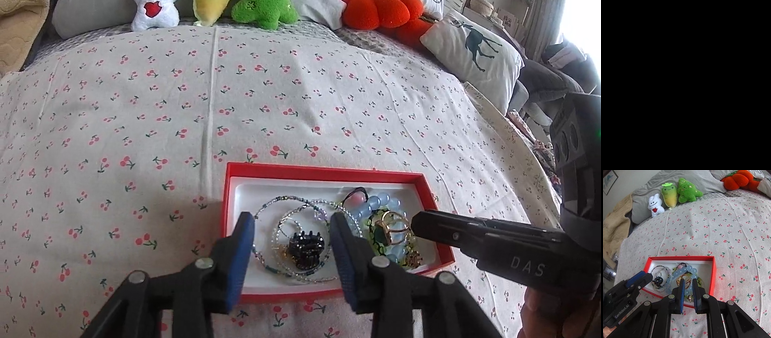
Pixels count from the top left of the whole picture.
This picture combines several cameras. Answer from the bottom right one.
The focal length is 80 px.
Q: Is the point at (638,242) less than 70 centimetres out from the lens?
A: Yes
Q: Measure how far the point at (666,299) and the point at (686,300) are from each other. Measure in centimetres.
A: Approximately 7.1 centimetres.
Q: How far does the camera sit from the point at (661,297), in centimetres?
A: The point at (661,297) sits about 13.5 centimetres away.
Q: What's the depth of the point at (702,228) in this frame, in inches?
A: Roughly 10.1 inches.
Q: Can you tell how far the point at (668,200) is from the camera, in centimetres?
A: Maybe 43.6 centimetres.
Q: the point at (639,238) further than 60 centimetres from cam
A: No
